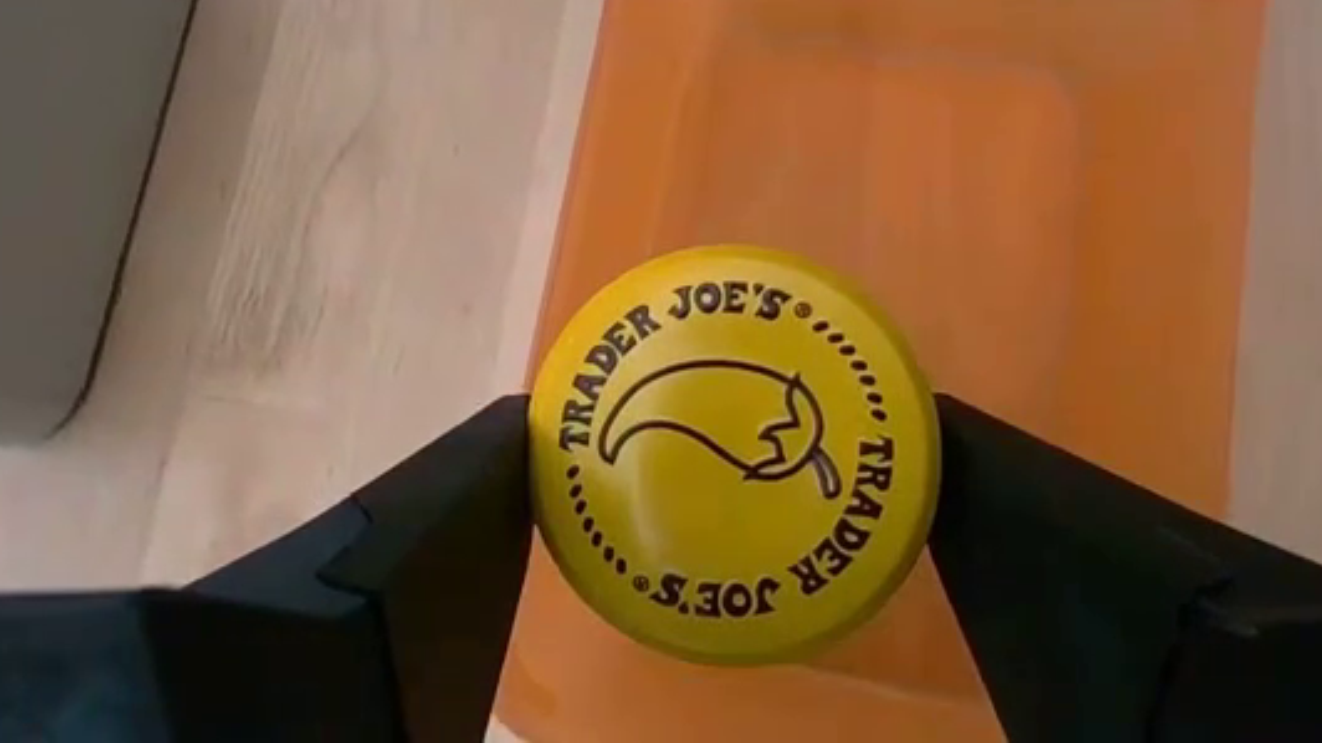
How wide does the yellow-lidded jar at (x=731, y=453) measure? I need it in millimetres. 46 millimetres
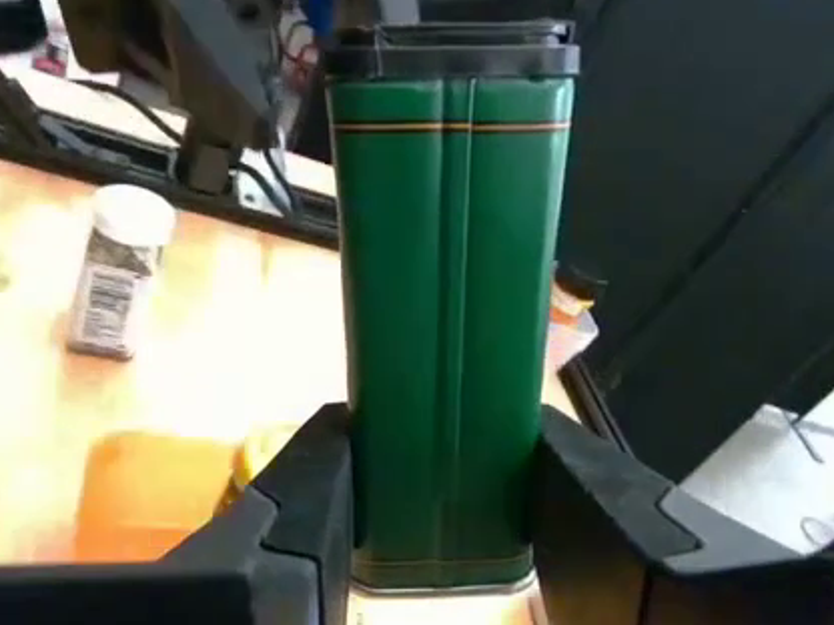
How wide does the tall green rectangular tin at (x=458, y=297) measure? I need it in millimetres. 27 millimetres
